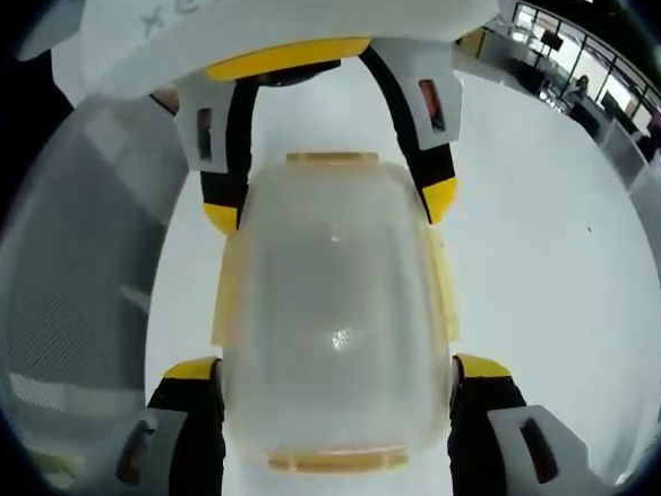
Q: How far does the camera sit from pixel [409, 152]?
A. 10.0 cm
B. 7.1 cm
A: A
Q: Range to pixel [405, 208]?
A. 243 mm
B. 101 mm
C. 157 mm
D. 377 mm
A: C
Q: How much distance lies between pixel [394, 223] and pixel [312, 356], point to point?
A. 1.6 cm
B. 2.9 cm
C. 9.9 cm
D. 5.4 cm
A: C
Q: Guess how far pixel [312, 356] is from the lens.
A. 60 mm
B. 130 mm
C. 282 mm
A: B
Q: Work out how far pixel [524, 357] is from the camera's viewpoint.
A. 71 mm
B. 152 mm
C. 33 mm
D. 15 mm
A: B
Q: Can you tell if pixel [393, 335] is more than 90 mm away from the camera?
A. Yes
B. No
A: A
